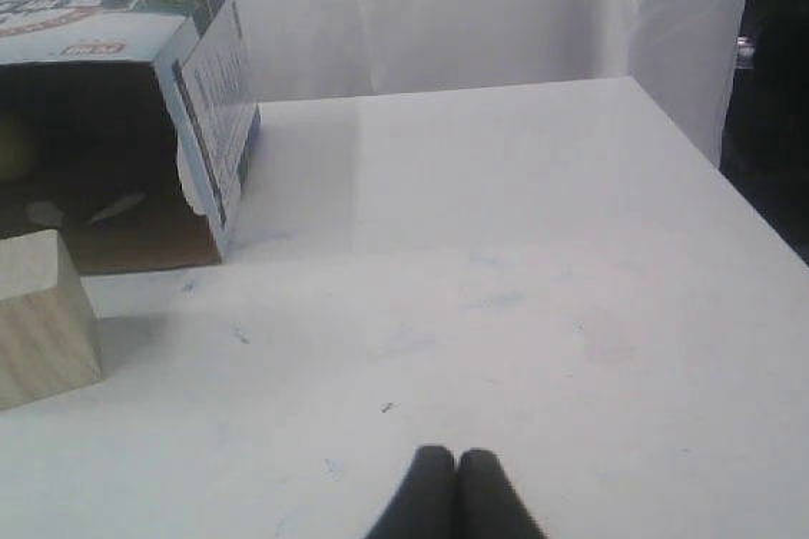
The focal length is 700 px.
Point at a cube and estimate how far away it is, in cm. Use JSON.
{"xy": [43, 316], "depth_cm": 35.4}
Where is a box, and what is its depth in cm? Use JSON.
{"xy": [215, 88], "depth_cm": 48.0}
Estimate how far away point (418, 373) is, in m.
0.373
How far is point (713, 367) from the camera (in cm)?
36.3
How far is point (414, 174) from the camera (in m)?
0.565
